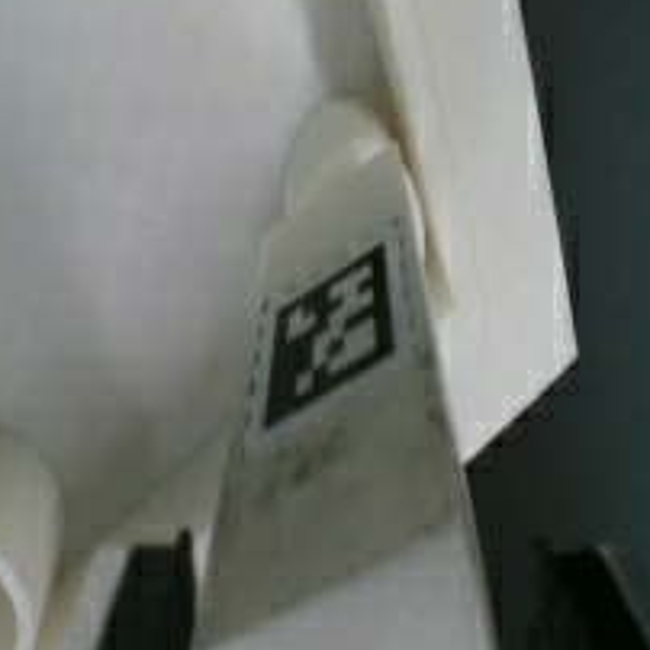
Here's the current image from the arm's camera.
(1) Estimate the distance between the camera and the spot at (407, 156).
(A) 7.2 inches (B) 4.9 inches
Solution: (B) 4.9 inches
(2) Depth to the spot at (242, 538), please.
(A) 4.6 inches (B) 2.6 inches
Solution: (B) 2.6 inches
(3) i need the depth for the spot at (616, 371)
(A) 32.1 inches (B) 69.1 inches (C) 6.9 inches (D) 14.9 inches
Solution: (C) 6.9 inches
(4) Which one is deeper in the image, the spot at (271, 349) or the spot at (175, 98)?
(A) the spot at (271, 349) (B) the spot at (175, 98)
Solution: (B) the spot at (175, 98)
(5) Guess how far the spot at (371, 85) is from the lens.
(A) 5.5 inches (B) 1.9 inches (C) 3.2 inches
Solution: (A) 5.5 inches
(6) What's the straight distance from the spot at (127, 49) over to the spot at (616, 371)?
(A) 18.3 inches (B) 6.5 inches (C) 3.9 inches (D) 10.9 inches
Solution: (B) 6.5 inches
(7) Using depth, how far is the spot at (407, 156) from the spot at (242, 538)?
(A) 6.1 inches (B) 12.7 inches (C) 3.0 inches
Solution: (C) 3.0 inches
